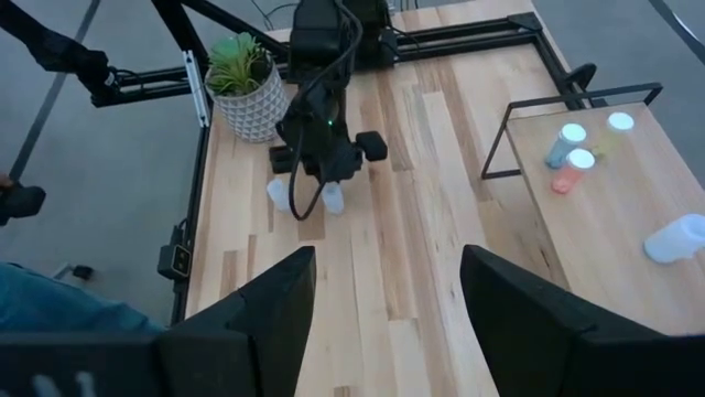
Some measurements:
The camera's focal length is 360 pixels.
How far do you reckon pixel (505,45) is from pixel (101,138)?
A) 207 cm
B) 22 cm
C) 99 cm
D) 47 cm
A)
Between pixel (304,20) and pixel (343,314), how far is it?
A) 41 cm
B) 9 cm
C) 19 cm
A)
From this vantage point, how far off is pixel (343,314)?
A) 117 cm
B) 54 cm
B)
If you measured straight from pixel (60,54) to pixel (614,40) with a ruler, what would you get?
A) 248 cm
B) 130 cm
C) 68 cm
A)
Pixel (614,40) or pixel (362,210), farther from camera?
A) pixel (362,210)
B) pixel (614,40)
B)
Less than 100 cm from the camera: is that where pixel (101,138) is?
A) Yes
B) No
B)
